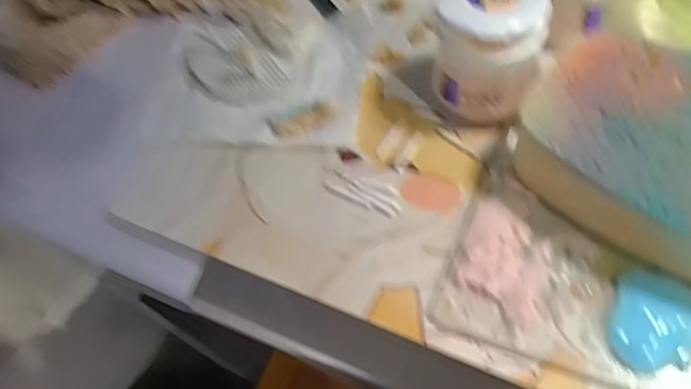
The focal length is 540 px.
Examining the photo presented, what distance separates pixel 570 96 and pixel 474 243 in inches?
2.91

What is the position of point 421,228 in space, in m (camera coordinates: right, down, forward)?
(0.034, 0.015, 0.237)

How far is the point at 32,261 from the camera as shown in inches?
25.89

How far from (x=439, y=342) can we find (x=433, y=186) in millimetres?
74

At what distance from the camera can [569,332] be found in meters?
0.20

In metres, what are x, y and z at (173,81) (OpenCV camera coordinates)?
(-0.092, -0.062, 0.316)

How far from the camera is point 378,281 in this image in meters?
0.23

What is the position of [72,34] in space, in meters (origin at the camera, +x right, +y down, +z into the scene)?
(-0.158, -0.094, 0.351)

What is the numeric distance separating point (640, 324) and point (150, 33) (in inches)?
12.14

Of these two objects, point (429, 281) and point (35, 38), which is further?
point (35, 38)

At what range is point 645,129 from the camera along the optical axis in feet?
0.66

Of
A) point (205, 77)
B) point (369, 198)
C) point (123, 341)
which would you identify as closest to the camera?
point (369, 198)

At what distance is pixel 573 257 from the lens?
21.1 cm

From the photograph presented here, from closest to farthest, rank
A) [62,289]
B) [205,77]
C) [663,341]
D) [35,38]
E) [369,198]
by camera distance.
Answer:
[663,341], [369,198], [205,77], [35,38], [62,289]

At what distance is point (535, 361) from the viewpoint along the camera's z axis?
0.20m

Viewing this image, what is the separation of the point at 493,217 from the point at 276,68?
146 mm

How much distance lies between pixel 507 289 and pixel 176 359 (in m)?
0.81

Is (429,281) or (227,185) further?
(227,185)

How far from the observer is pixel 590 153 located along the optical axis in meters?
0.20

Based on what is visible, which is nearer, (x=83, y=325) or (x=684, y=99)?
(x=684, y=99)

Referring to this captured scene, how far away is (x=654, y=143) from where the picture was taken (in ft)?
0.65

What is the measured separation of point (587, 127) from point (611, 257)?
0.180 ft

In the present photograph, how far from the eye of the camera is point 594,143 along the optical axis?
199 mm
